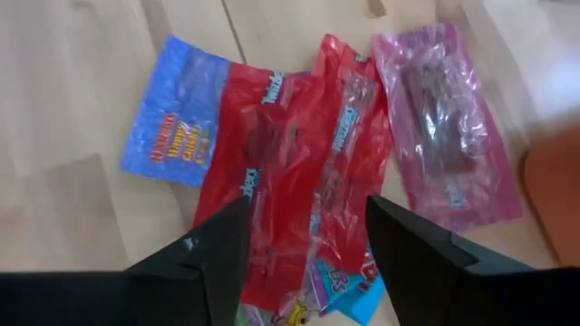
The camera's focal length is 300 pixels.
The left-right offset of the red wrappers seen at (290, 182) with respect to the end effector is 10 mm to the left.
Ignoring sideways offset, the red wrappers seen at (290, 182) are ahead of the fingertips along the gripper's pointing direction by 26 mm.
